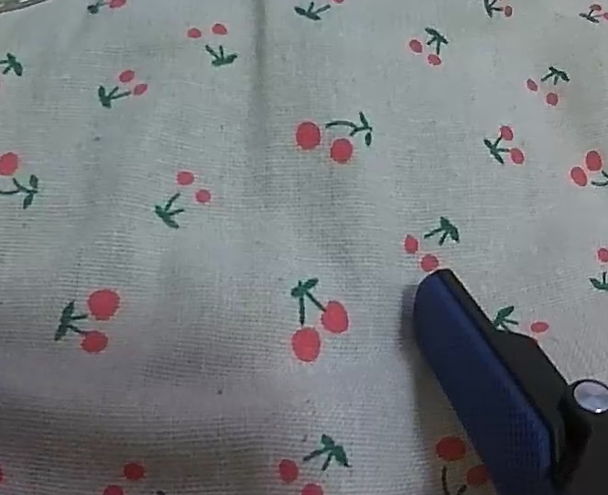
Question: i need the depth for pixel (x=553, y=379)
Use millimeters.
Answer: 82 millimeters

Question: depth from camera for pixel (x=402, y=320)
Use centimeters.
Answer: 11.1 centimeters

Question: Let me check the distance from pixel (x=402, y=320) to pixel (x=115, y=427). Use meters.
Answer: 0.057 meters

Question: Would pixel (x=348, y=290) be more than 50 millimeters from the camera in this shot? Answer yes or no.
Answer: yes

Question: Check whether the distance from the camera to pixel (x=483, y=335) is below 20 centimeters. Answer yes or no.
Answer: yes

